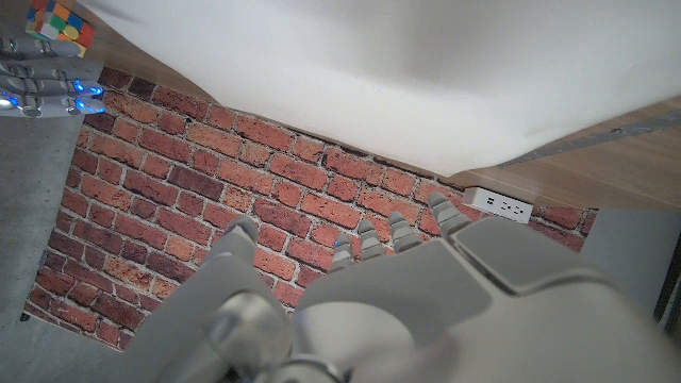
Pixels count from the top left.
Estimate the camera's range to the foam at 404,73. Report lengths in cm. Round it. 22 cm
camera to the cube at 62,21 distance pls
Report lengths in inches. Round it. 16 in
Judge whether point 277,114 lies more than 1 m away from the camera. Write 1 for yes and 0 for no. 0
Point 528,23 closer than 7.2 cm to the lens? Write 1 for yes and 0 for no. 0
